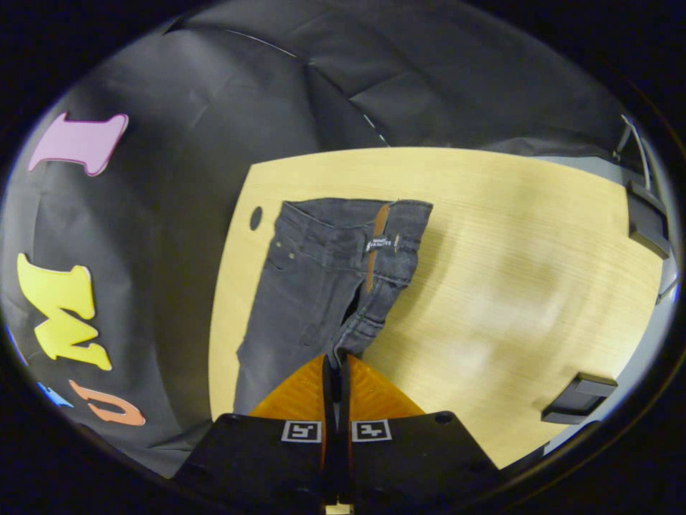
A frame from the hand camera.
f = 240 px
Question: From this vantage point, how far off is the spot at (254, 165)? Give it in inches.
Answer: roughly 20.4 inches

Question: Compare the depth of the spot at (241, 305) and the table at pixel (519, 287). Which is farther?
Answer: the spot at (241, 305)

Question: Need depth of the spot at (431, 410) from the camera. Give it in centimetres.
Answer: roughly 16.5 centimetres

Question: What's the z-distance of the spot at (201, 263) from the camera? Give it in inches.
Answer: roughly 20.1 inches

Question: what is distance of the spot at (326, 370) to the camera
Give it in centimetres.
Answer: roughly 11.7 centimetres

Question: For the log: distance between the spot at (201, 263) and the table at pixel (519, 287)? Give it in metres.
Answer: roughly 0.627 metres

